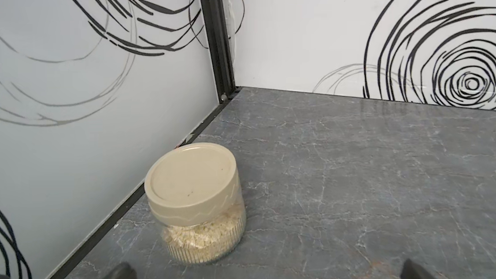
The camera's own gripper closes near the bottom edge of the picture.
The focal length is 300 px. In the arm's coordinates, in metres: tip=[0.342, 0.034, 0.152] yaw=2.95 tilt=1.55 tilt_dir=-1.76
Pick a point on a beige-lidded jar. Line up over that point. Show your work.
Beige-lidded jar: pixel (194, 191)
Going straight down, the gripper lands: below the image
Error right in the image ~ -0.064 m
Error up in the image ~ 0.125 m
Image right, in the arm's axes = (cos(yaw), sin(yaw)) = (cos(2.95), sin(2.95)) = (-0.982, 0.190)
Image up, in the arm's axes = (-sin(yaw), cos(yaw)) = (-0.190, -0.982)
Move = error right * image right + error up * image up = -0.064 * (-0.982, 0.190) + 0.125 * (-0.190, -0.982) = (0.039, -0.135) m
Goal = tip + move = (0.342, 0.034) + (0.039, -0.135) = (0.381, -0.101) m
Distance to move = sqrt(0.039**2 + (-0.135)**2) = 0.141 m
Lined up before moving (within 0.02 m)? 0.141 >= 0.02, so no
